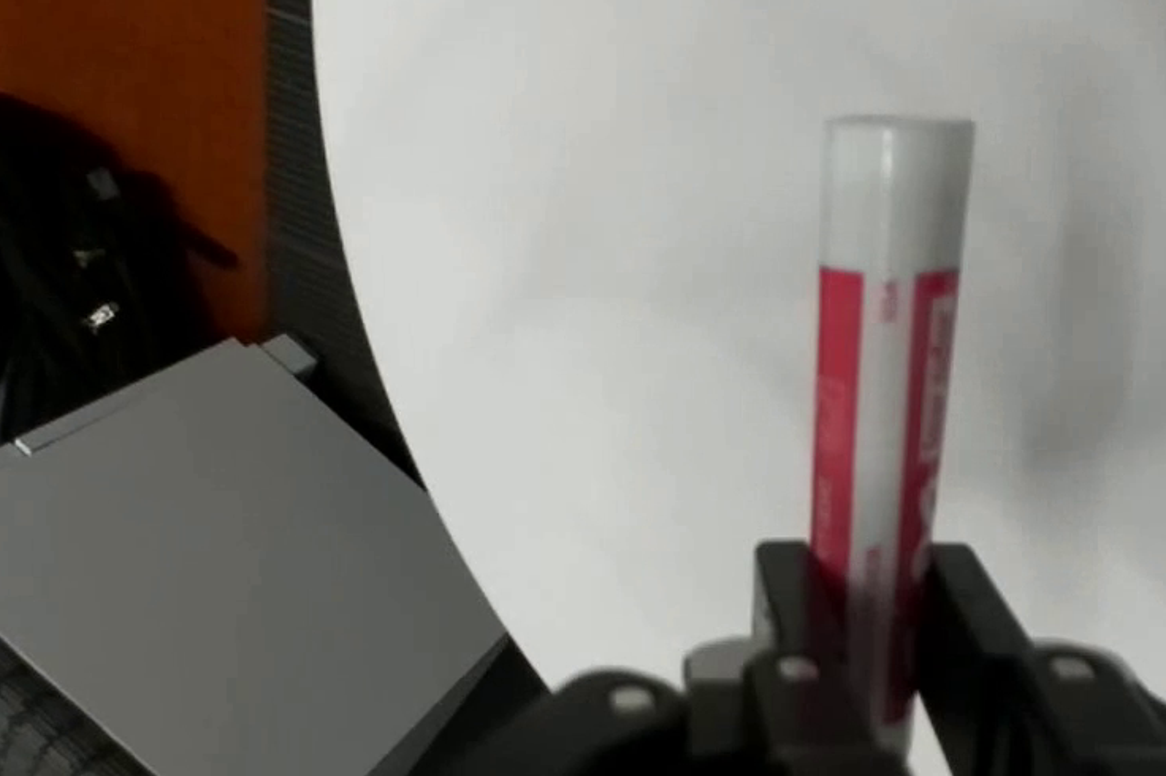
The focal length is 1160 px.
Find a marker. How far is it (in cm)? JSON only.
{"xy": [891, 379], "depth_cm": 14.9}
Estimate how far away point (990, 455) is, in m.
0.334
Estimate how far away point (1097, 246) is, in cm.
29.6
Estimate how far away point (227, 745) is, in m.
0.993
